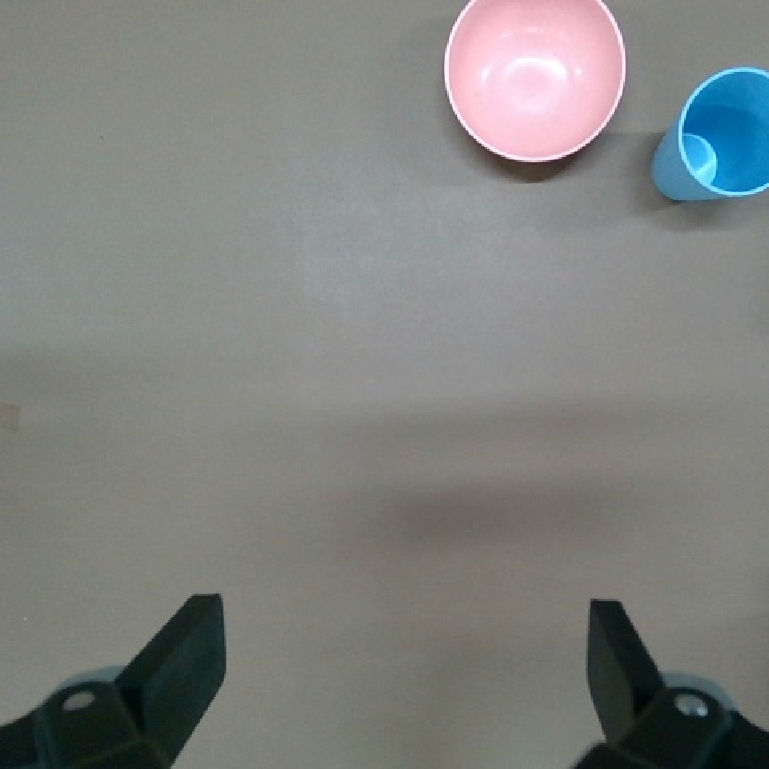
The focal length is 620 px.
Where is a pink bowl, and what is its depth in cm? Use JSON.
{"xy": [535, 68], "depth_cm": 49.7}
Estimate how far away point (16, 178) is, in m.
0.53
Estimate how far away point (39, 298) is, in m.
0.54
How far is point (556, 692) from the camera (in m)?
0.58
